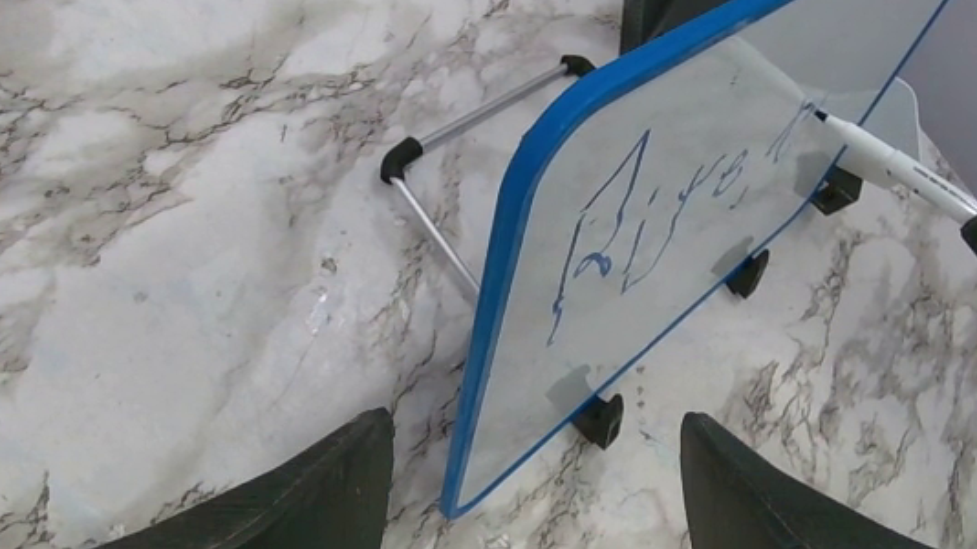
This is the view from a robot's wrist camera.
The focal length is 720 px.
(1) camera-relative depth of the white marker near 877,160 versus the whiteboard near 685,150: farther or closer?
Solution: Farther
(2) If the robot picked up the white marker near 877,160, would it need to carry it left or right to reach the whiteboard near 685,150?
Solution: Left
